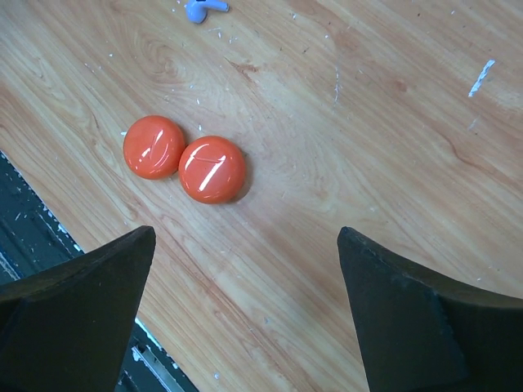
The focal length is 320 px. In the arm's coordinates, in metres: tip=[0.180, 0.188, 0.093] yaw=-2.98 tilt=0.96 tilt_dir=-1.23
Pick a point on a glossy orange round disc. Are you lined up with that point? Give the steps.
Glossy orange round disc: pixel (153, 142)
Spot straight below the gripper: (277, 229)
Error right in the picture ≈ -0.088 m
Error up in the picture ≈ 0.063 m
Picture right, in the arm's axes = (cos(yaw), sin(yaw)) = (cos(-2.98), sin(-2.98)) = (-0.987, -0.161)
Picture up, in the arm's axes = (-sin(yaw), cos(yaw)) = (0.161, -0.987)
Move = error right · picture right + error up · picture up = -0.088 · (-0.987, -0.161) + 0.063 · (0.161, -0.987) = (0.097, -0.048) m
Target = tip + move = (0.180, 0.188) + (0.097, -0.048) = (0.277, 0.140) m
Length of the move = √(0.097² + (-0.048)²) = 0.108 m
Lined up (within 0.02 m)? 0.108 ≥ 0.02, so no
